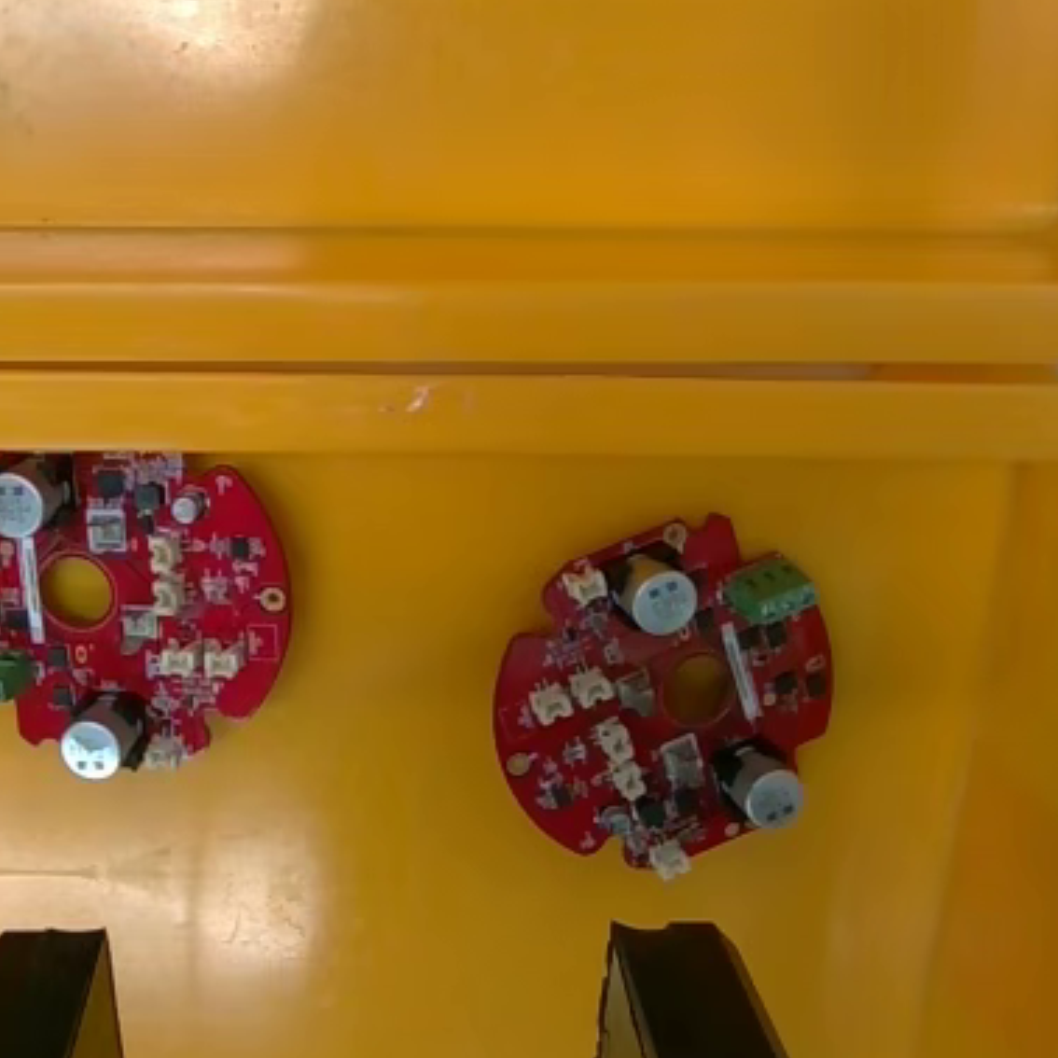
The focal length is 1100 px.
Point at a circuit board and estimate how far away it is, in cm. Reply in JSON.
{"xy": [591, 729], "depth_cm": 27.6}
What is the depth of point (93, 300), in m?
0.198
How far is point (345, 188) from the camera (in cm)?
25.6
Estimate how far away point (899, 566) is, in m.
0.281
